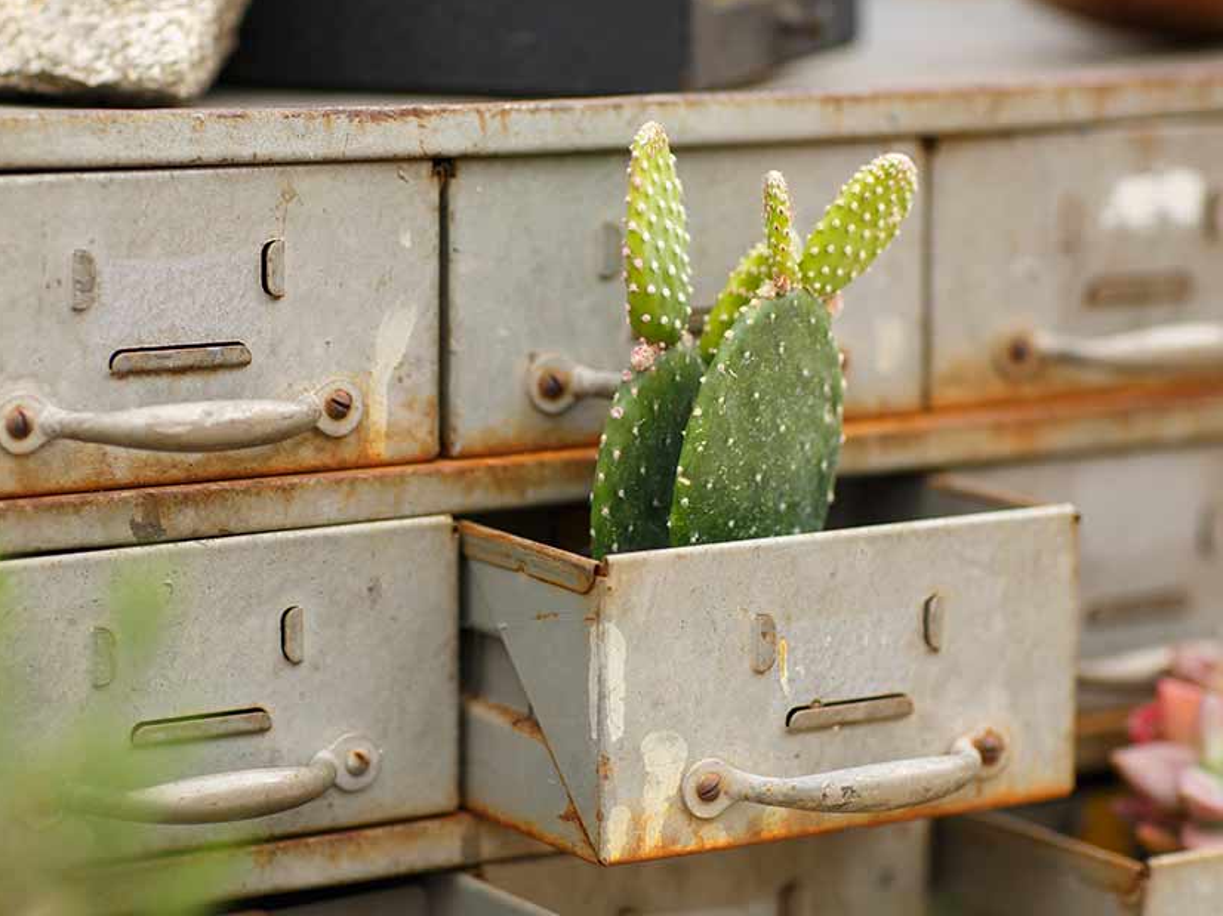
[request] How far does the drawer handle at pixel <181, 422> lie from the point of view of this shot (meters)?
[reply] Looks like 1.073m.
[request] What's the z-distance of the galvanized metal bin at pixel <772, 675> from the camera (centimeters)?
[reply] About 110.7cm from the camera.
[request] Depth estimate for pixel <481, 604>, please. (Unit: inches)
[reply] I'd say 45.0in.
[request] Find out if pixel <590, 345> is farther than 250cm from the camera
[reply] no
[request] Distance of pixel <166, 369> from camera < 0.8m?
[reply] no
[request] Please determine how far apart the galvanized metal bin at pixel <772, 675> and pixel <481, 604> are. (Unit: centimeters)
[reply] About 10.2cm.
